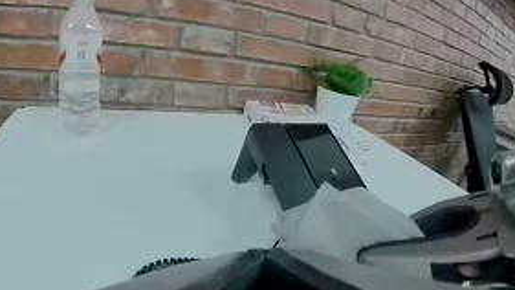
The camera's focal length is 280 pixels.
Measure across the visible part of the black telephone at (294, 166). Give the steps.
True size: about 15.0 cm
Opposite edges: (235, 166), (352, 166)
Size in the image = 352 - 235 = 117 px
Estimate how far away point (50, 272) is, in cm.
18.2
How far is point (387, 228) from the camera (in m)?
0.187
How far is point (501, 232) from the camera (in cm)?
12.7
